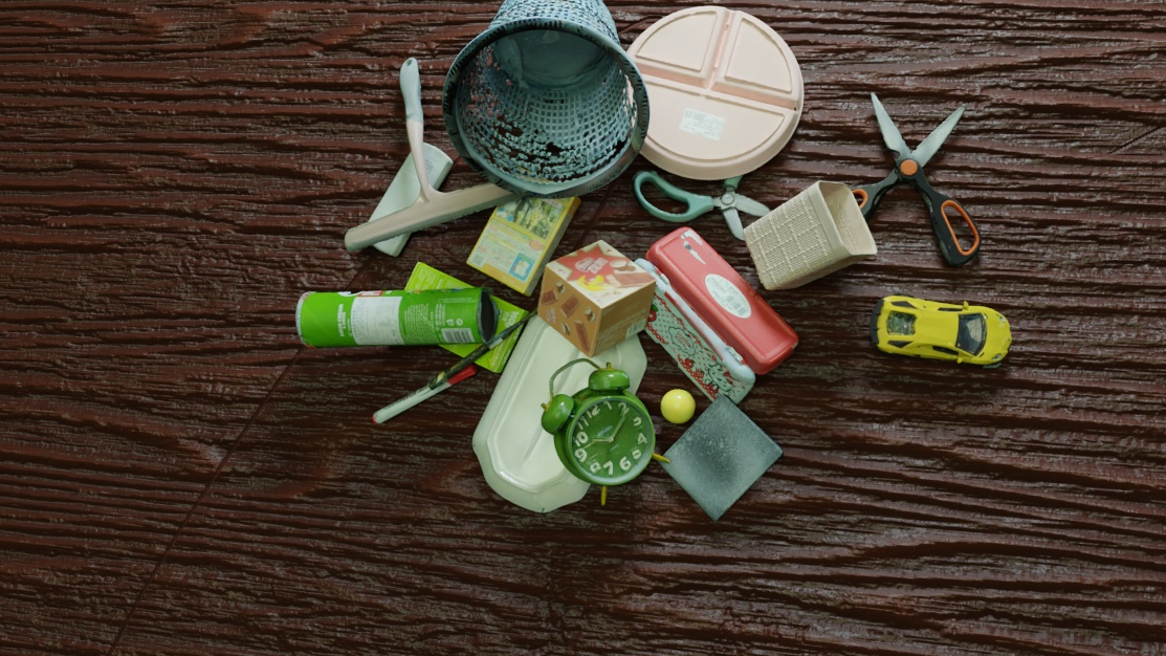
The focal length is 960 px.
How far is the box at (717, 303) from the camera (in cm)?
113.3
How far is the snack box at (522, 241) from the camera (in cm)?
119.6
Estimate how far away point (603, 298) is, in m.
1.07
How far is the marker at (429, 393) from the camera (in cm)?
119.7
